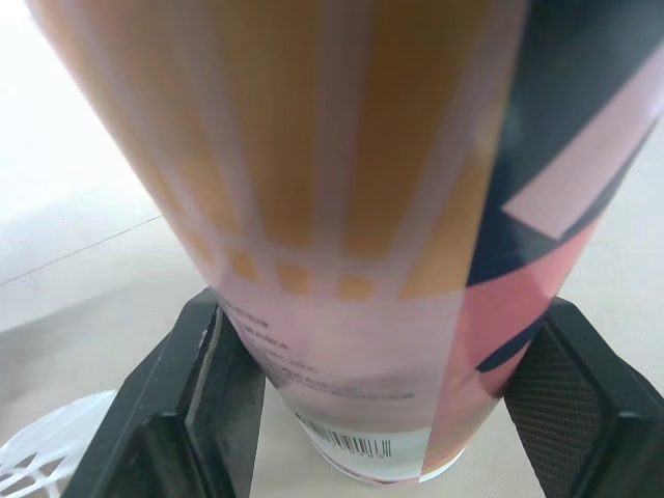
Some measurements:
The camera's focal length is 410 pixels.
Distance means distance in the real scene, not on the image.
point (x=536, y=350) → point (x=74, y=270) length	16.1 centimeters
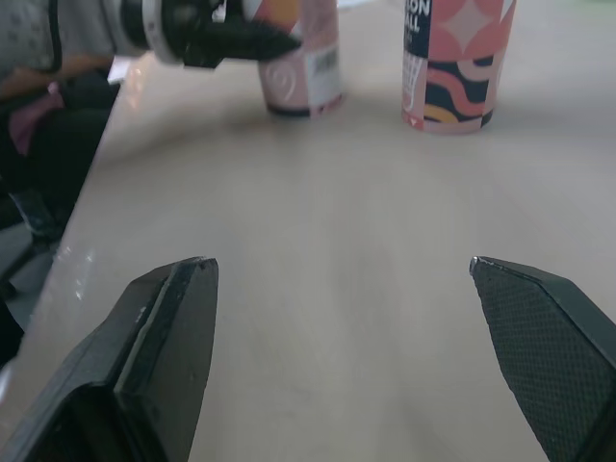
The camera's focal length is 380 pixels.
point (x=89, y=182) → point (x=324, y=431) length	26.4 centimeters
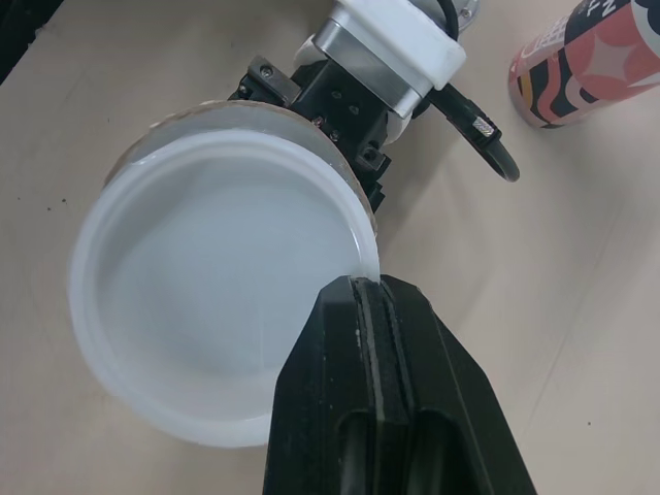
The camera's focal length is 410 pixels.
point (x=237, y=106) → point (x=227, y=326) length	5.7 centimeters
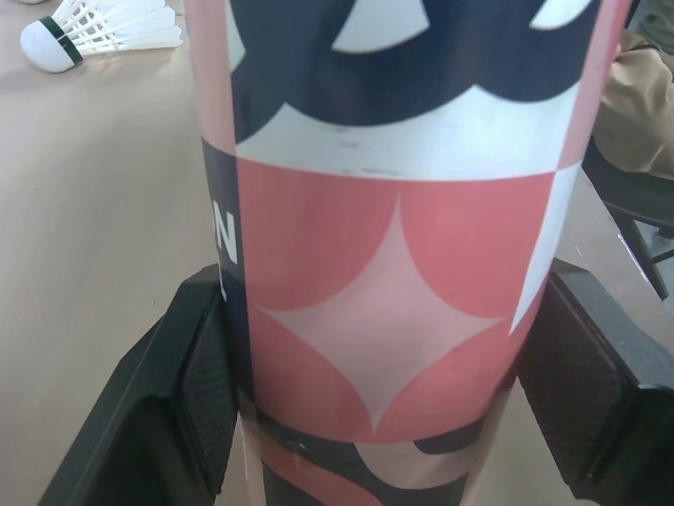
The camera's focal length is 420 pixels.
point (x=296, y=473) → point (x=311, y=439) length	1.0 centimeters
